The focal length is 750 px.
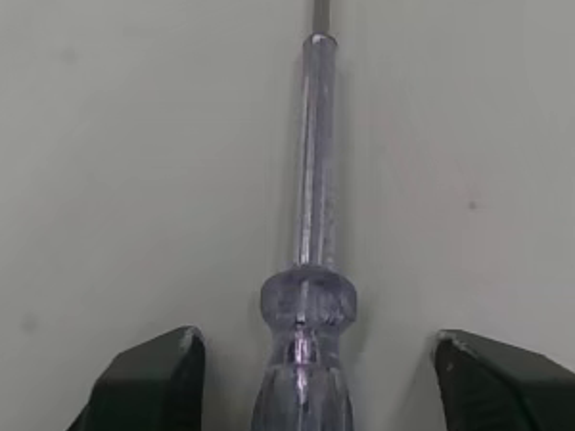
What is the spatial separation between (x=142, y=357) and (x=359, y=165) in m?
0.043

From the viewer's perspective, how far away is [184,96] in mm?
112

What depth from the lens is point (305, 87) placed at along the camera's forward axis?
0.113 m

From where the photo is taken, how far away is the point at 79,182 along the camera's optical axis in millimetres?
106

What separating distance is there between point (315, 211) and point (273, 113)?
0.055 feet

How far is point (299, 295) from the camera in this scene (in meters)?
0.097

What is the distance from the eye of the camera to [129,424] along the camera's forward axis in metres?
0.069

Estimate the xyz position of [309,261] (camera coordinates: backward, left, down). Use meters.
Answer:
(-0.102, -0.003, 0.006)

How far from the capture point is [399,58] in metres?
0.115

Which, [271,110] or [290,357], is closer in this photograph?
[290,357]

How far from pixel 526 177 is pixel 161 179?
0.169 feet

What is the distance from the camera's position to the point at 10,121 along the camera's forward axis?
0.109m

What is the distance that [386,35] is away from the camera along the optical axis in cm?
11.7

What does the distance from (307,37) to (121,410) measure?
0.068 meters

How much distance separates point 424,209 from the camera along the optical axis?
0.106 m

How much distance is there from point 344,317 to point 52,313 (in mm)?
39

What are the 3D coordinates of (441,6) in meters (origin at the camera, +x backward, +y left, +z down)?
(-0.119, -0.023, -0.031)

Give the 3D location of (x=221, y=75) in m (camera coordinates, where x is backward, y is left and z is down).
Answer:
(-0.113, 0.010, -0.020)

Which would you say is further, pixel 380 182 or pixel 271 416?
pixel 380 182

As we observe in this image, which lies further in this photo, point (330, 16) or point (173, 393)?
point (330, 16)

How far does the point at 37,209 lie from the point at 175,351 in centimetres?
3.4
